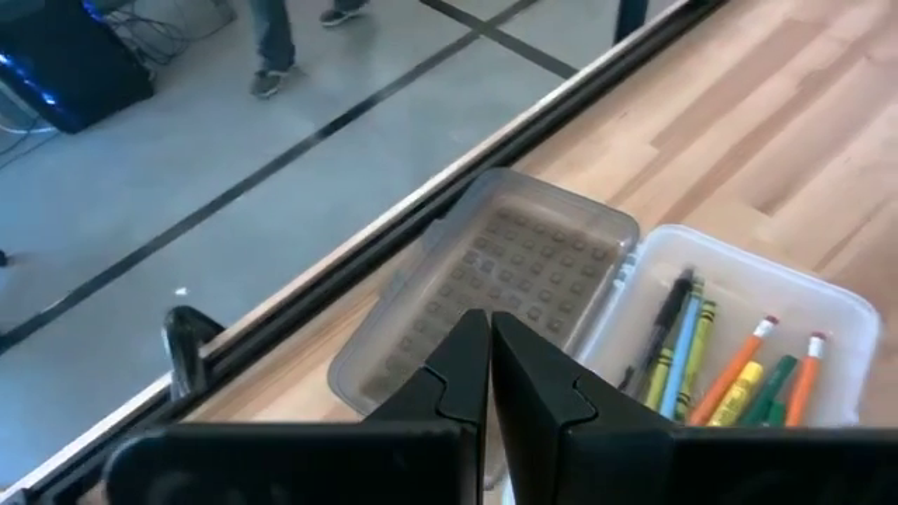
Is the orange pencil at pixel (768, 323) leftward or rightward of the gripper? right
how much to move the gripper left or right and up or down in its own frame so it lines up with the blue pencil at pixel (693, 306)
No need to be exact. right 15 cm, then down 8 cm
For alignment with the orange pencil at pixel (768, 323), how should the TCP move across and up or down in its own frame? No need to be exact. right 20 cm, then down 9 cm
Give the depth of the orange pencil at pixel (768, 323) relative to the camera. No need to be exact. ~29 cm
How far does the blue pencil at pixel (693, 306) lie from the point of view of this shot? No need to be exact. ~30 cm
